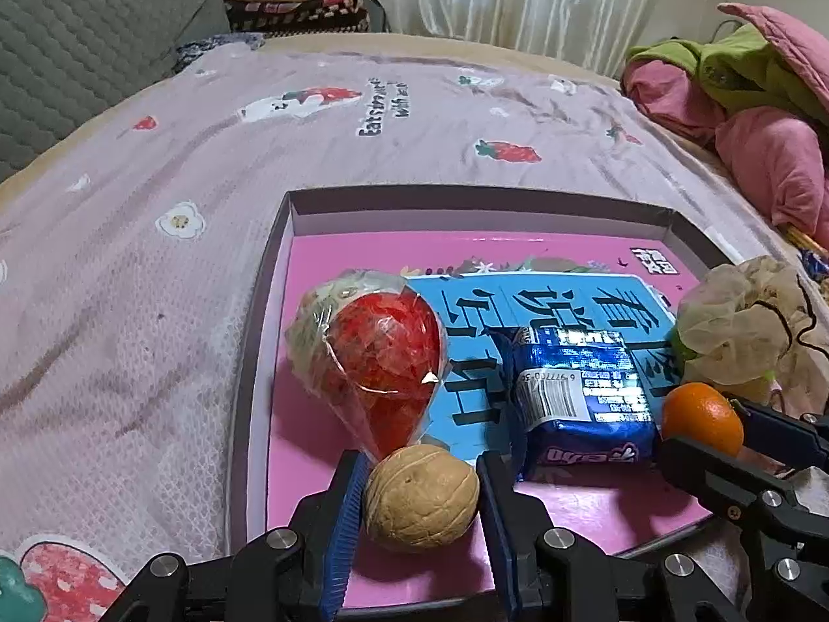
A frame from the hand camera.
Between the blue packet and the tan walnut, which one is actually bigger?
The blue packet.
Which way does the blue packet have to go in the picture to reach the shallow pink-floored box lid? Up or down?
Up.
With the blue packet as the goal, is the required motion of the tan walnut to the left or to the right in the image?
Right.
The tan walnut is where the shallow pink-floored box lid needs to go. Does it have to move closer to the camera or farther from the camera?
Closer.
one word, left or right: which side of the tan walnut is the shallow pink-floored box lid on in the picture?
Right.
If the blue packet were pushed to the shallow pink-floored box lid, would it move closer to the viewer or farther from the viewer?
Farther.
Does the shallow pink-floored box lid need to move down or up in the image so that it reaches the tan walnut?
Down.
